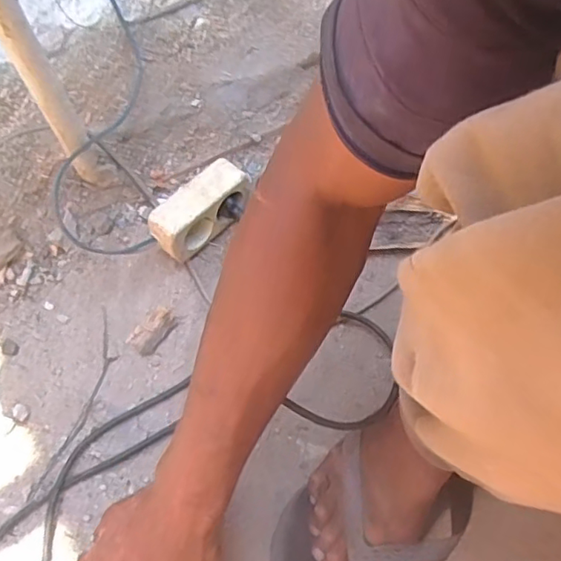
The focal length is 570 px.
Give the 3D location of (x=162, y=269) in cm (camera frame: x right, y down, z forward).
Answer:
(-12.1, -1.1, 58.8)

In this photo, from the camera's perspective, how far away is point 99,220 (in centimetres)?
59.1

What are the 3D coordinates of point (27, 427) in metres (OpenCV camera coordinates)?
(-0.233, 0.136, 0.527)

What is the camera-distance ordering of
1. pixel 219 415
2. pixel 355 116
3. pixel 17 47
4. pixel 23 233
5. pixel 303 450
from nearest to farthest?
pixel 355 116, pixel 219 415, pixel 17 47, pixel 303 450, pixel 23 233

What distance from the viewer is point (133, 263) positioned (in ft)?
1.925

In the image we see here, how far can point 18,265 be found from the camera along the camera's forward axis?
0.572 meters

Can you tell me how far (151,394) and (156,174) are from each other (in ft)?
0.757

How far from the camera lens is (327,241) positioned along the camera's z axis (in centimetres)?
32.9

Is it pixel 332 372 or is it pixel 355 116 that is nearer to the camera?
pixel 355 116

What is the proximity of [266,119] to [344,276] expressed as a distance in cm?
33.7

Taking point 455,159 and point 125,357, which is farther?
point 125,357

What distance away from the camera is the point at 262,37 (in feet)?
2.077

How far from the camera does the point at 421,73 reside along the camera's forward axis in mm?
195

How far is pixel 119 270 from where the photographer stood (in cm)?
58.5

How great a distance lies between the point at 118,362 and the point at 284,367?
253 millimetres

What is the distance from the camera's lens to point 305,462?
0.522 metres

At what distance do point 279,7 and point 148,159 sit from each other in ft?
0.748

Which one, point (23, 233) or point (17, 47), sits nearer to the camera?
point (17, 47)

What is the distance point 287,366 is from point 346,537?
191 millimetres

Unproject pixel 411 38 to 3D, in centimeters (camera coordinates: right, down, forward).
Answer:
(4.3, -7.9, 18.7)

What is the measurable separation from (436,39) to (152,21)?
0.523 m

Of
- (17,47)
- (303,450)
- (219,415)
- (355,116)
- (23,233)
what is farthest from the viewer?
(23,233)

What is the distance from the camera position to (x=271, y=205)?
319mm
